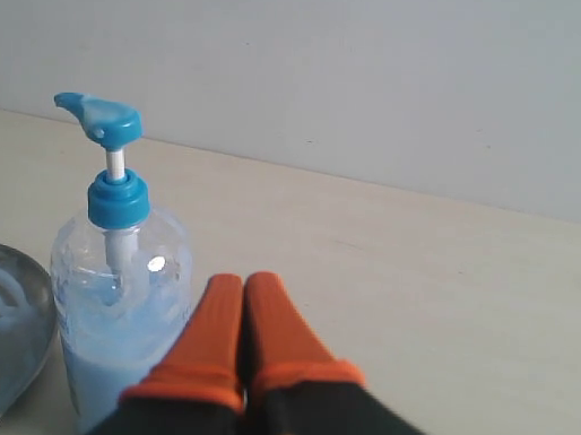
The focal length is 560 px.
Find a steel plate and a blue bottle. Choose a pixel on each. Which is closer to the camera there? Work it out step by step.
Steel plate: pixel (36, 302), depth ≈ 52.9 cm
Blue bottle: pixel (119, 296), depth ≈ 32.5 cm
Comparison: 32.5 < 52.9
Closer to the camera: blue bottle
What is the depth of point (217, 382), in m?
0.077
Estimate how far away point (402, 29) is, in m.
0.609
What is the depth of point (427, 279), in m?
0.573
